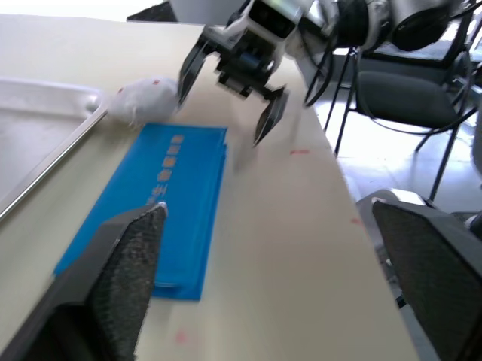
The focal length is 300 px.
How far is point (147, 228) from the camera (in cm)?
8.3
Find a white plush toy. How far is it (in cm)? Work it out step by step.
Pixel: (147, 101)
Edge pixels: (140, 79), (145, 123)
Size in the image = √((145 - 140)² + (123 - 79)²) = 44 px
Physical size ≈ 4.4 cm
Distance from the camera = focal length × physical size / size in the image = 300 × 4.4 / 44 = 30.0 cm
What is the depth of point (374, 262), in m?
0.208
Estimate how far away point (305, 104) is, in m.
0.387
